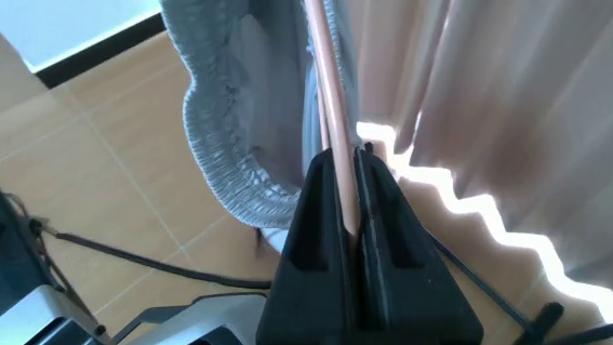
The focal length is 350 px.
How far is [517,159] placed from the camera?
2.841ft

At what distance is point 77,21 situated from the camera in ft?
5.127

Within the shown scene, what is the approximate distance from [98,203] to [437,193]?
3.852 ft

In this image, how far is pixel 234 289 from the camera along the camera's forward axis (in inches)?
42.14

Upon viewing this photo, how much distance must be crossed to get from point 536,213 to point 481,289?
0.262 meters

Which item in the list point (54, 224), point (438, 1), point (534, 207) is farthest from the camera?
point (54, 224)

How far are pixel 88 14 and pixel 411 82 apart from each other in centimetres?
148.2

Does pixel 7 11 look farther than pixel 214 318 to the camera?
Yes

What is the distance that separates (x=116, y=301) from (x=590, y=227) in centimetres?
134.2

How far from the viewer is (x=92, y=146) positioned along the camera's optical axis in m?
1.397

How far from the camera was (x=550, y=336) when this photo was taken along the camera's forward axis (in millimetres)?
897

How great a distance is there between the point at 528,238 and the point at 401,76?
608 millimetres

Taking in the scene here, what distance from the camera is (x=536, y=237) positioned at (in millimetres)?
997

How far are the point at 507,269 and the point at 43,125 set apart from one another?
1.797 meters

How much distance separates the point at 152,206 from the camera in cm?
124.3

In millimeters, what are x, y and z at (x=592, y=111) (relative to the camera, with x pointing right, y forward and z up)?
(551, 653, 117)

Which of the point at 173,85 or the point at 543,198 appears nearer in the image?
the point at 543,198

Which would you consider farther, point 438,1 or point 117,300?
point 117,300

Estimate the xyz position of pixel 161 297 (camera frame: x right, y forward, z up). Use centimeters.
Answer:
(-43.9, 107.6, -38.0)

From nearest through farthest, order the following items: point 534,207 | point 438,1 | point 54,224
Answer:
point 438,1, point 534,207, point 54,224

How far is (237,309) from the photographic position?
80.2 centimetres

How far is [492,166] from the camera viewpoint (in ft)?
3.101

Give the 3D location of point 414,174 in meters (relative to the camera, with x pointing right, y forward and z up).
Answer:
(0.365, 1.182, -0.008)
